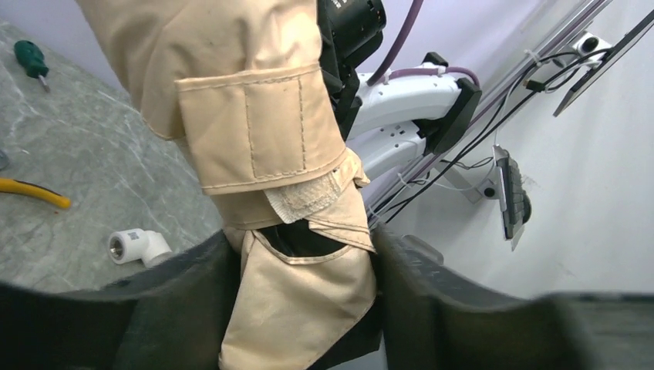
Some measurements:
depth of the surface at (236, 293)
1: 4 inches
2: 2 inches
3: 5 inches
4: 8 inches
3

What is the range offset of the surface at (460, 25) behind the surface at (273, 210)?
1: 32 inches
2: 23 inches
2

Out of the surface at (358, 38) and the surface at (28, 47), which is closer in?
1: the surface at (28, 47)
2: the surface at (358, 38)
2

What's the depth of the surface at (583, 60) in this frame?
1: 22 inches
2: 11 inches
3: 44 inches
1

